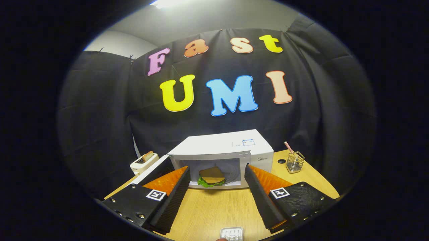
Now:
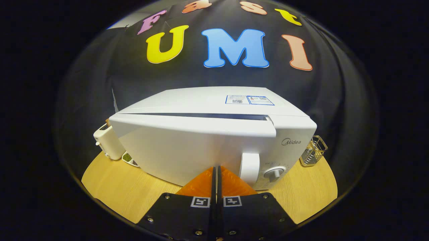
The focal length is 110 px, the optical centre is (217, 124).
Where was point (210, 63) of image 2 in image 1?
[216, 112]
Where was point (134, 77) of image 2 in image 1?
[153, 120]
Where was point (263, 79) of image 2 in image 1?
[255, 119]
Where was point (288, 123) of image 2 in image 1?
[260, 151]
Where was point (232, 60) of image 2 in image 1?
[231, 108]
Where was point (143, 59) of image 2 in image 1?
[160, 105]
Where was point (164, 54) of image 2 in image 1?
[180, 104]
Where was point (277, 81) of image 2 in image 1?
[265, 118]
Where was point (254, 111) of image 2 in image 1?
[247, 148]
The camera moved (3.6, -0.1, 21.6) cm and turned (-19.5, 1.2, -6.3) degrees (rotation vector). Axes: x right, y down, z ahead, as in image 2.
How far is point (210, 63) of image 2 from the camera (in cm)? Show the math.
Match in image 1: (216, 112)
Lens distortion: too large to triangulate
Depth ≈ 47.8 cm
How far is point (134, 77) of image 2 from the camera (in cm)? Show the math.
Match in image 1: (153, 120)
Lens distortion: too large to triangulate
Depth ≈ 53.8 cm
